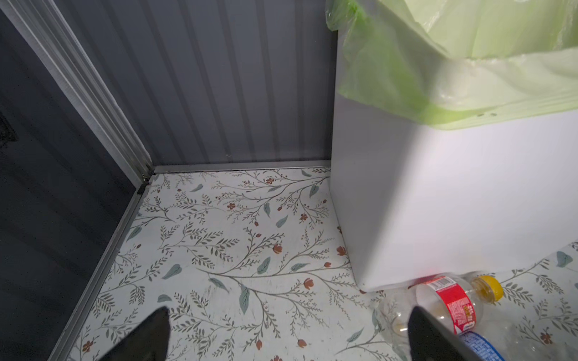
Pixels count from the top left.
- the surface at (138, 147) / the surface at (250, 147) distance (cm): 24.8
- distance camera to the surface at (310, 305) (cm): 34.5
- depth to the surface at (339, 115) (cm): 32.7
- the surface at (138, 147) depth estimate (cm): 53.6
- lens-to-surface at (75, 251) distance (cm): 41.2
